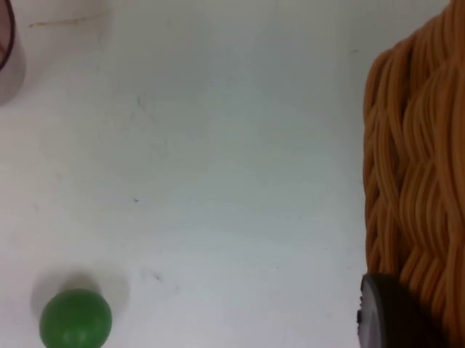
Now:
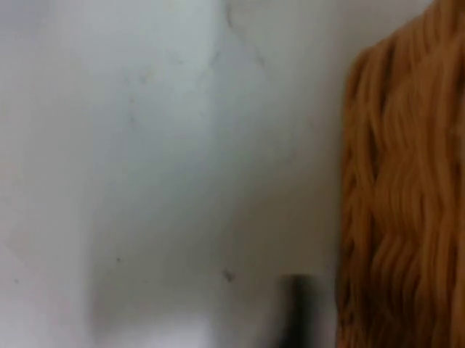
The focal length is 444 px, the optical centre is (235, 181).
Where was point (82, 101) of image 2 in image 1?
[74, 127]
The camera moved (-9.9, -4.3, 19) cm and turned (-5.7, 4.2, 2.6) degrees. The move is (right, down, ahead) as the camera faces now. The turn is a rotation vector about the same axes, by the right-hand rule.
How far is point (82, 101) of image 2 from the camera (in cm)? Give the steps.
Same point in image 1: (74, 127)
Lens distortion: small
Without the rotation = (74, 127) rotated by (5.7, -4.2, -2.6) degrees = (30, 88)
Disparity in x = 30 - 82 = -52 px
Pixels from centre = 30 - 235 = -205 px
Depth = (focal length * move right - pixels from centre * move ahead) / disparity = (444 * (-9.9) - (-205) * 19) / (-52) = (-4395.6 - (-3895)) / (-52) = -500.6 / (-52) = 9.6 cm
